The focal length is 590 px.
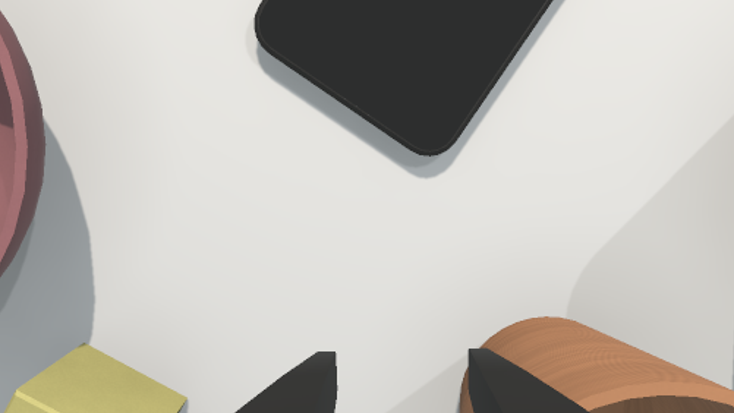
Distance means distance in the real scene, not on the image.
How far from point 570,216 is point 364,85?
8.5cm

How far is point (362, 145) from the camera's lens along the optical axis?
0.203 meters

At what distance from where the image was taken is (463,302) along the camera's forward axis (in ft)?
0.685

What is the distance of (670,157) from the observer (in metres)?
0.201

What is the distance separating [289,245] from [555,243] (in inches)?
3.71

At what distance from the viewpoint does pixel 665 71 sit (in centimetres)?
19.8

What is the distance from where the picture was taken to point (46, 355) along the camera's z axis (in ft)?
0.704

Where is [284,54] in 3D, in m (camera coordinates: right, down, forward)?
(-0.026, -0.049, 0.192)

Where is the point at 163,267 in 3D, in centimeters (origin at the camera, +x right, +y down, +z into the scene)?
(-7.2, 2.2, 21.0)

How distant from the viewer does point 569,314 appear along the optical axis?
0.208 metres

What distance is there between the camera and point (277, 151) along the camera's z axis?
0.669ft

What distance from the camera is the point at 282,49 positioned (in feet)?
0.630

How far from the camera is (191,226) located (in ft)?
0.682

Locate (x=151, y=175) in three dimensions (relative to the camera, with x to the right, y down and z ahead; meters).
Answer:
(-0.074, -0.011, 0.206)

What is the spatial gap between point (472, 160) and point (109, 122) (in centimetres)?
12.5
